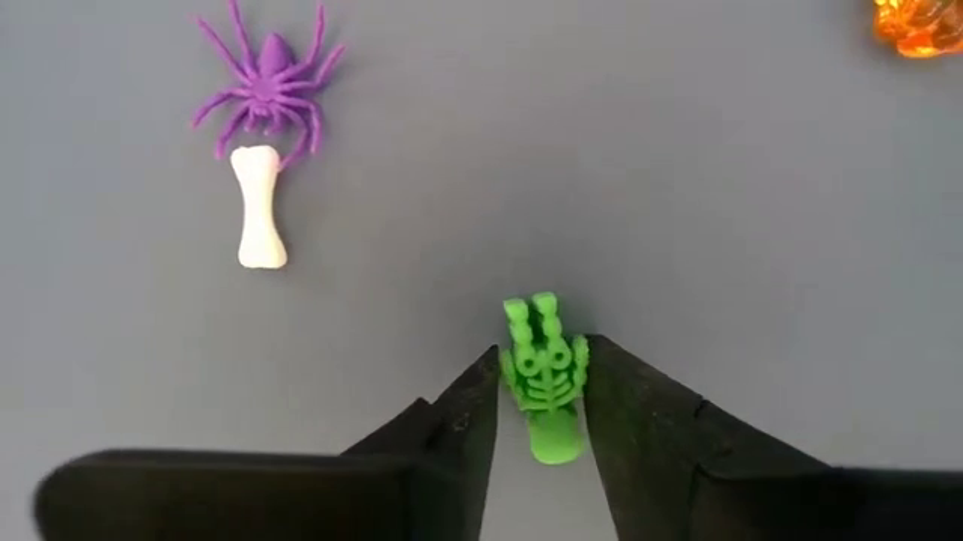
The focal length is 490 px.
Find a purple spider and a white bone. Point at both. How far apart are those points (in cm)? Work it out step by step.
Purple spider: at (268, 81), depth ≈ 9.5 cm
White bone: at (259, 212), depth ≈ 9.9 cm
Difference in the image plane ≈ 2.5 cm
Depth difference = 9.9 − 9.5 = 0.4 cm
Straight-line distance = √(difference in the image plane² + depth difference²) = √(2.5² + 0.4²) = 2.5 cm
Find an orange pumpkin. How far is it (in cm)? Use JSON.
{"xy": [918, 29], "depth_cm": 9.0}
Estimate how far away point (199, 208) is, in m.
0.104
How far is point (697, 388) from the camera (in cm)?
10.8
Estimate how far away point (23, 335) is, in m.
0.111
